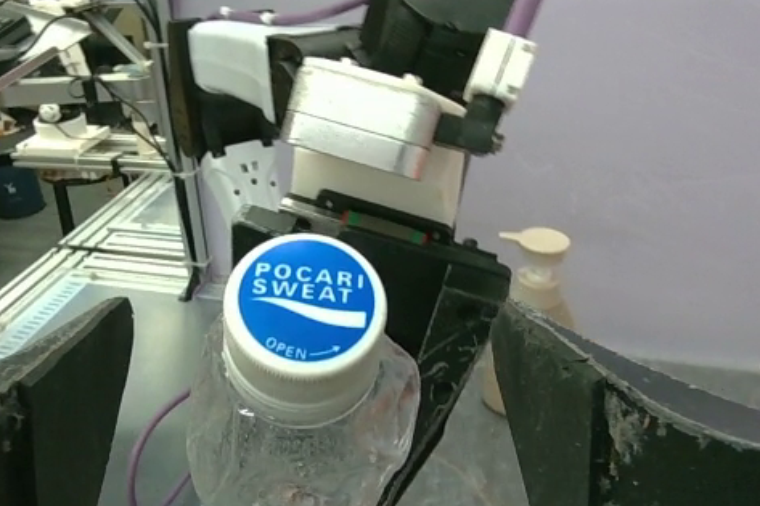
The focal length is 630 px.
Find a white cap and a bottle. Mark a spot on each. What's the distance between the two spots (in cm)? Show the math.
White cap: at (302, 299), depth ≈ 11.1 cm
Bottle: at (302, 395), depth ≈ 11.0 cm
Gap in the image plane ≈ 1.7 cm
Depth gap = 11.1 - 11.0 = 0.1 cm
Distance = √(gap in the image plane² + depth gap²) = √(1.7² + 0.1²) = 1.7 cm
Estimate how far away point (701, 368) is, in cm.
72.9
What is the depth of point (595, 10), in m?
0.655
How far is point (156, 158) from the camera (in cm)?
133.4
